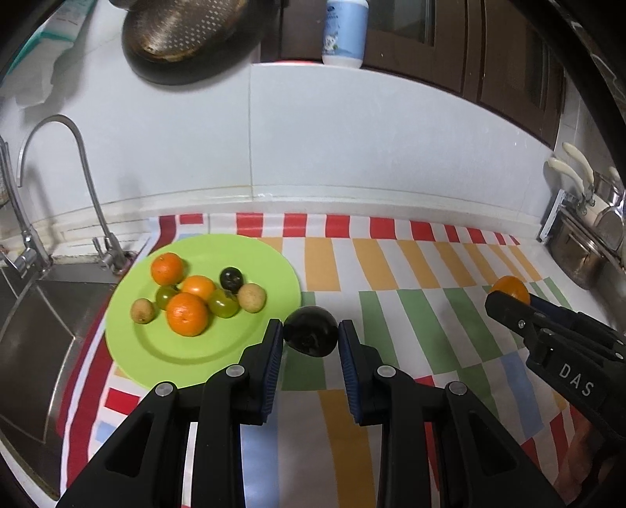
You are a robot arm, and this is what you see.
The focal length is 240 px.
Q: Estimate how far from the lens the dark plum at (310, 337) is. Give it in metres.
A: 0.118
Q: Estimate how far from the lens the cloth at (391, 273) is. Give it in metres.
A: 0.296
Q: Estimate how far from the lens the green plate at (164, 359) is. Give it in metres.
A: 0.176
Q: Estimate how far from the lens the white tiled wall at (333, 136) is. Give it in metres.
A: 0.303
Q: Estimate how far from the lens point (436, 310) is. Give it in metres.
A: 0.250
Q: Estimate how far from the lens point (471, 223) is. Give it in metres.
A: 0.392
